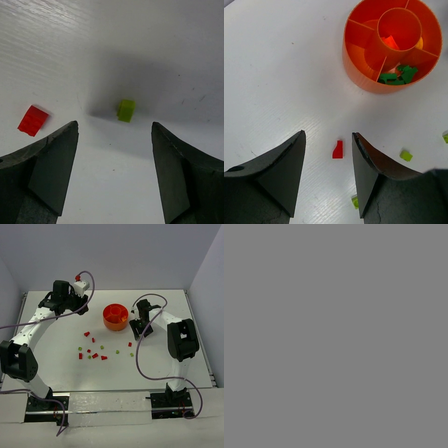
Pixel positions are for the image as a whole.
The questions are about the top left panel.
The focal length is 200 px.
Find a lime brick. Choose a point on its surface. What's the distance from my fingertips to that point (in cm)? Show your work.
Where the fingertips would meet: at (113, 126), depth ≈ 14.9 cm
Lime brick: at (126, 110), depth ≈ 14.9 cm
Ahead = object depth - fingertip depth = 14.9 - 14.9 = 0.0 cm
Right of the fingertips ≈ 0.9 cm
Down from the fingertips ≈ -1.2 cm
Distance = √(ahead² + right² + down²) = √(0.0² + 0.9² + (-1.2)²) = 1.5 cm
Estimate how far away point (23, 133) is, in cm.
18.4
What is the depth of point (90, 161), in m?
0.201
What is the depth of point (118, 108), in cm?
15.4
